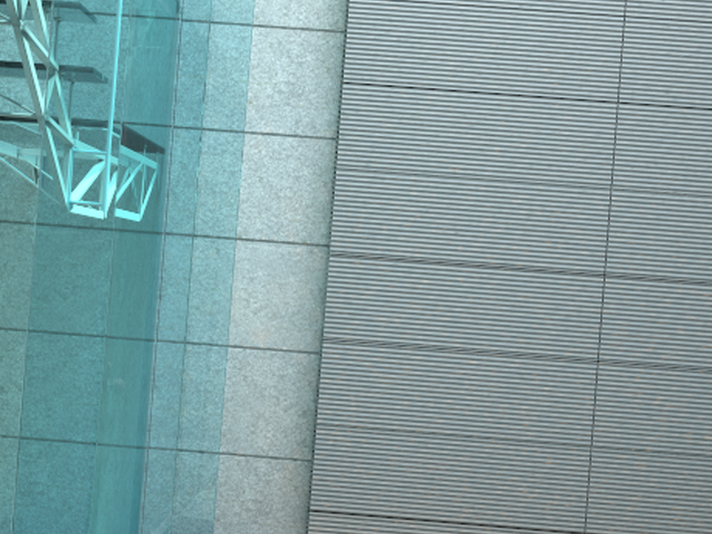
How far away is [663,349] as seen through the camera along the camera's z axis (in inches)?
194

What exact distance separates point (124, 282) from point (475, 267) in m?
1.96

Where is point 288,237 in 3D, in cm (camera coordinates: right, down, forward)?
(-25, -11, 514)

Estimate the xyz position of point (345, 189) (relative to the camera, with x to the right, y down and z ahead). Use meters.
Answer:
(-0.04, -0.28, 4.96)

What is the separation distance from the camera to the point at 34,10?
3106mm

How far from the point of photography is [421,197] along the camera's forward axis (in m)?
4.96

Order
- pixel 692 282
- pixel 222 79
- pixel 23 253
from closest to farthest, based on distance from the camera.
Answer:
pixel 23 253 → pixel 222 79 → pixel 692 282

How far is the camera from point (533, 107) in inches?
195

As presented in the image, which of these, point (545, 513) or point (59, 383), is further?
point (545, 513)

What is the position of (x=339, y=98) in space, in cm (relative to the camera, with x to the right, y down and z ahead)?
(-6, -61, 499)

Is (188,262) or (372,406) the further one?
(372,406)

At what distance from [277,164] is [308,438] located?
1034 mm

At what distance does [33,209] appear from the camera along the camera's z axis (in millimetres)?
3228

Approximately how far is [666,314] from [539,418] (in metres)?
0.59

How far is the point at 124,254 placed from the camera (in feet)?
10.7

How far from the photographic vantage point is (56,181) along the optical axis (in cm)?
326

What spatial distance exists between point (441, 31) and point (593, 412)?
4.87 ft

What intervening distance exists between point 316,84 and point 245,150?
0.37 metres

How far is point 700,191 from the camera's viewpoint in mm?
4943

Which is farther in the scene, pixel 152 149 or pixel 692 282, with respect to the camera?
pixel 692 282

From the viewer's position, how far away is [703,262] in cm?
493

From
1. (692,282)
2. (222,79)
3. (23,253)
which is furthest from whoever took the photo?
(692,282)

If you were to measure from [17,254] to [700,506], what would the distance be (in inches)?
112
